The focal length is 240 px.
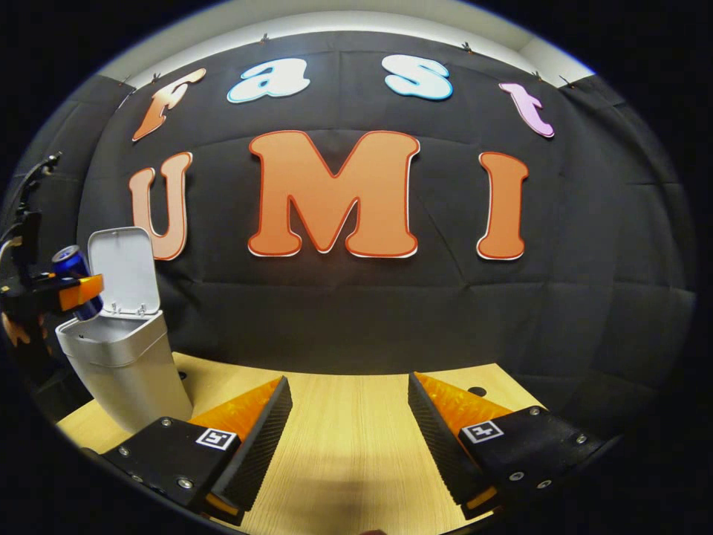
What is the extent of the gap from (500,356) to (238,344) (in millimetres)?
888

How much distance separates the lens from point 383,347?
2.127 ft

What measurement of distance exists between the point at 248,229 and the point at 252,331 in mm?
321

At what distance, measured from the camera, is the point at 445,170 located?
1.815ft

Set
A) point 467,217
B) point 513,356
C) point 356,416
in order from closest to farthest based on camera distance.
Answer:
point 356,416
point 467,217
point 513,356

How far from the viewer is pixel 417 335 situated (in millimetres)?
649

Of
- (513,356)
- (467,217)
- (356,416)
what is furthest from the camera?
(513,356)

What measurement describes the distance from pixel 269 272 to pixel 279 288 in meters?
0.05

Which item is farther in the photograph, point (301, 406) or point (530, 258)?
point (530, 258)

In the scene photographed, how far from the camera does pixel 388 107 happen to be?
0.51 metres

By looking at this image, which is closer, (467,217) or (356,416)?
(356,416)

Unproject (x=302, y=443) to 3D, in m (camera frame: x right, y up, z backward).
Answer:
(-0.110, -0.435, -0.380)

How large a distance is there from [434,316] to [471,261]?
203mm

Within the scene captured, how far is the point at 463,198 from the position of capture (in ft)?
1.88

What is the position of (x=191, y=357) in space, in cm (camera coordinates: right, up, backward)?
(-58.4, -36.1, -65.0)

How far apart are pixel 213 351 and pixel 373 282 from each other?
0.56 metres

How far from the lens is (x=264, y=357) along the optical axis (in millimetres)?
638

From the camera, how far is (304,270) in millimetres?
575

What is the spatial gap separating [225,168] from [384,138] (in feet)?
1.35

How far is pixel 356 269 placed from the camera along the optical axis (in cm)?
58.6

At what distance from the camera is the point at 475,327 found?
0.66 meters

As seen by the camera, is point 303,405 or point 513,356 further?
point 513,356

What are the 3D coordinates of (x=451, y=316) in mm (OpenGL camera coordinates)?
(275, -157, -644)
